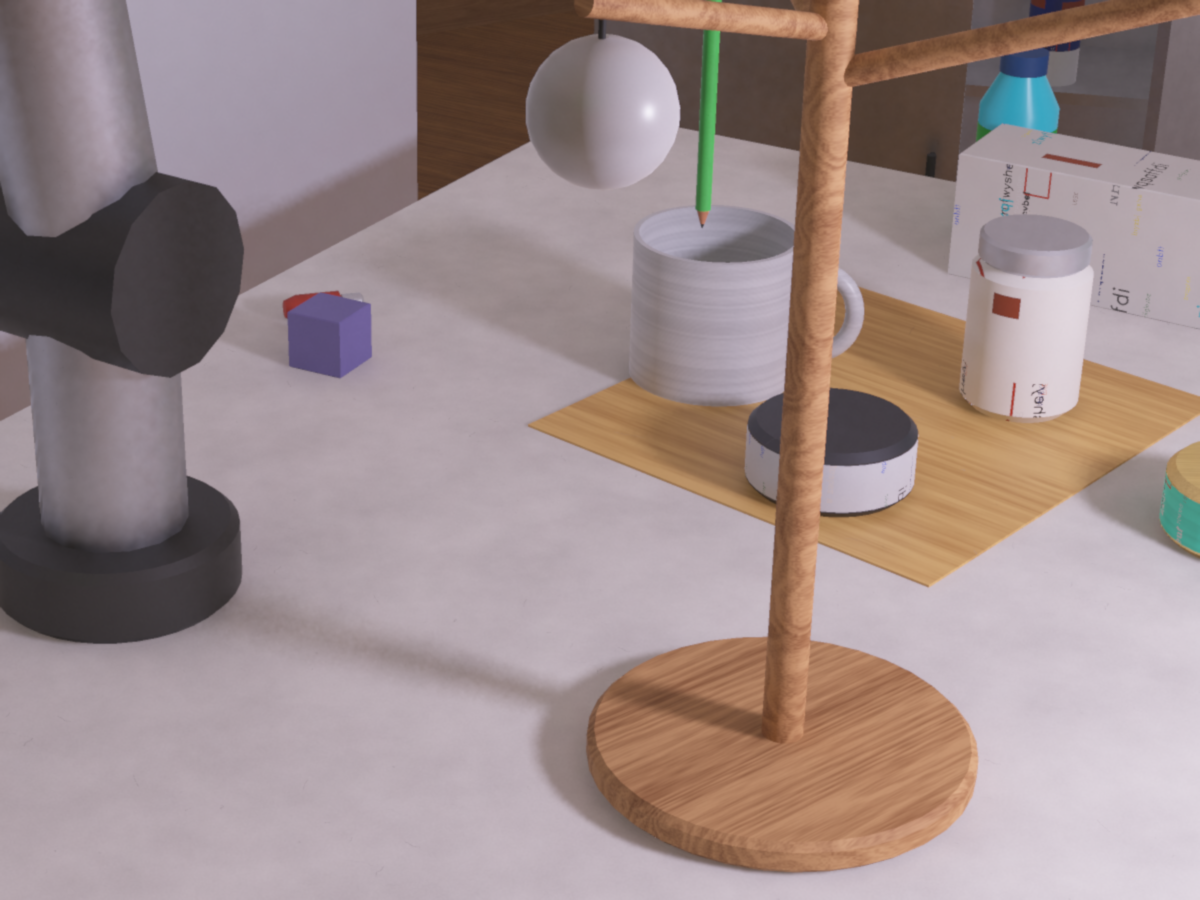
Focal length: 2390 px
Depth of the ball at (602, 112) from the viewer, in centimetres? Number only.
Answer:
76
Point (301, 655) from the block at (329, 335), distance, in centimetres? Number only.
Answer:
30
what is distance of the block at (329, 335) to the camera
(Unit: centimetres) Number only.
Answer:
130
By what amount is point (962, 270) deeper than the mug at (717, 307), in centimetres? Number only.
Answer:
21
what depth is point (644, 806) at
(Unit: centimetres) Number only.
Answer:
92
